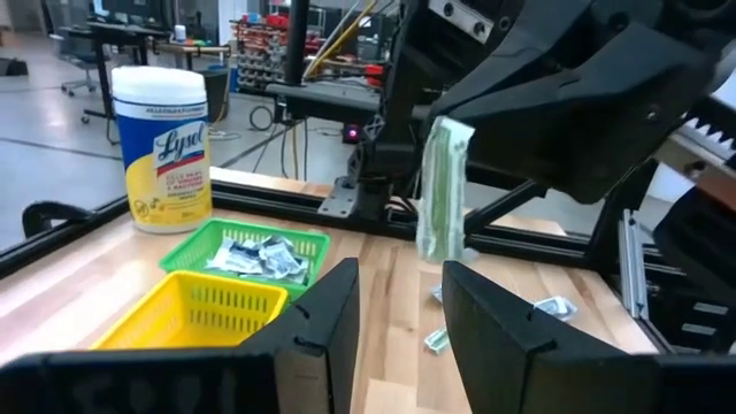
Operator: how far left or right do the fingers have to go to be in line with the pale green sachet
Reply in plain English.
Robot: Centering the tool tip on the pale green sachet calls for a sideways translation of 10 mm to the right.
Operator: To point directly at the pale green sachet, which way does the arm need to shift in the wrist camera view, upward or downward? Reply in plain English.
Robot: To point straight at the pale green sachet, the robot's hand shifts in its camera picture up.
Operator: Give me the range from the camera to the pale green sachet. Reply in plain English.
Robot: The distance between the lens and the pale green sachet is 105 mm.
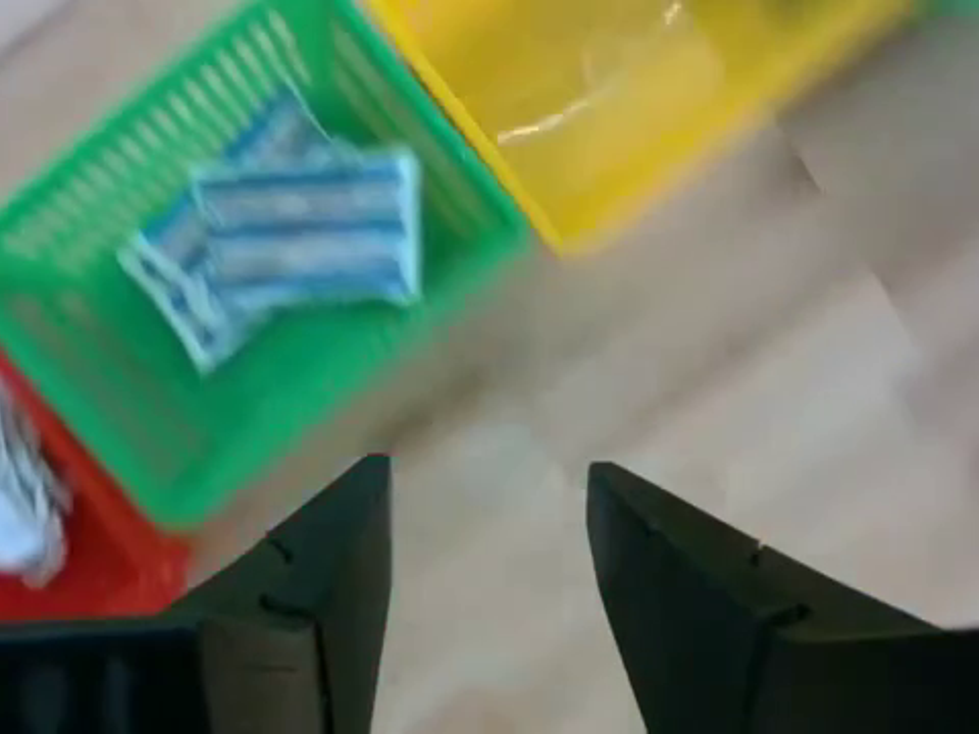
Operator: how far left or right do the fingers have to go to be in line with the green bin at (x=88, y=306)
Reply in plain English.
Robot: Centering the tool tip on the green bin at (x=88, y=306) calls for a sideways translation of 142 mm to the left.
Operator: Give me the range from the camera to the green bin at (x=88, y=306). Reply in plain English.
Robot: The distance between the lens and the green bin at (x=88, y=306) is 247 mm.
